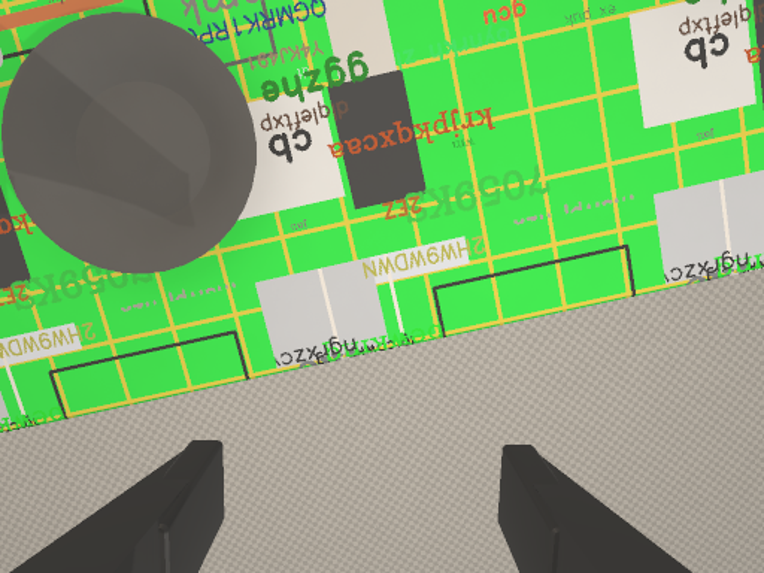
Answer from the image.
(1) What's the planar correction from the current tool axis to pixel 488,163 (cm)? No need to be exact. Reply in plain English.
Solution: About 7 cm right and 9 cm up.
(2) Give the two-axis move, ignoring depth, that centers the gripper on the plate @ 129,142. Report lengths in cm. No need to be exact. Reply in plain English.
Solution: 14 cm left and 10 cm up in the end effector's frame.
(3) how far do I still have to push forward to be even with the plate
Report lengths in cm. No need to be exact. Reply in plain English.
Solution: About 20 cm along the axis.
(4) What forward distance along the gripper's axis separates the fingertips from pixel 446,248 (cm)? No need to be exact. Reply in plain English.
Solution: I'd say 20 cm.
(5) Pixel 291,299 right of the gripper?
Solution: No
